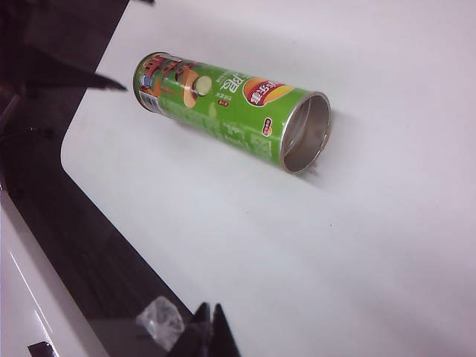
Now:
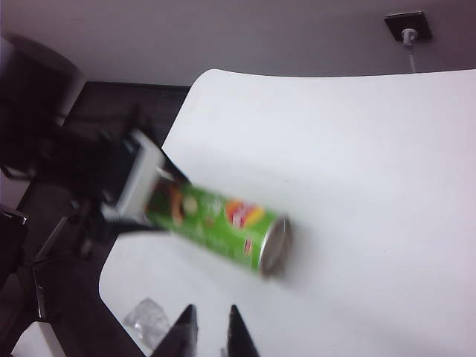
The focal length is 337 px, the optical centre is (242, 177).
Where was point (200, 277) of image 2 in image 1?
[180, 154]
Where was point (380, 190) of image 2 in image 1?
[416, 60]
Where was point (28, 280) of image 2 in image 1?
out of view
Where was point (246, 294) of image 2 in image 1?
[234, 174]
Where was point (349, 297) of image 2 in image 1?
[357, 181]
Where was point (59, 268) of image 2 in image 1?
[18, 145]
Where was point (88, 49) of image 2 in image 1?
out of view
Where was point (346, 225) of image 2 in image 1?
[366, 101]
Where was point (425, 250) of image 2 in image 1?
[460, 133]
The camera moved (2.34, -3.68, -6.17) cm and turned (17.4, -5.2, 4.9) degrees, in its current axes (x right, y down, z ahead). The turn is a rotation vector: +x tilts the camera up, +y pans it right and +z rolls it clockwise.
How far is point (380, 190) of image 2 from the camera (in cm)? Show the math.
Same point in image 1: (416, 60)
Lens distortion: small
Without the rotation = (416, 60) rotated by (-17.4, 5.2, -4.9) degrees = (438, 148)
Shift in x = 438 − 380 = 58 px
Pixels from centre = 438 − 242 = 196 px
Depth = (focal length × move right − pixels from centre × move ahead) ÷ shift = (337 × 2.34 − 196 × (-6.17)) ÷ 58 = (788.58 − (-1209.32)) ÷ 58 = 1997.9 ÷ 58 = 34.4 cm
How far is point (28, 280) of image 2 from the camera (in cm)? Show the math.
Same point in image 1: out of view, so can't triangulate
Depth by eye ≈ 271.0 cm
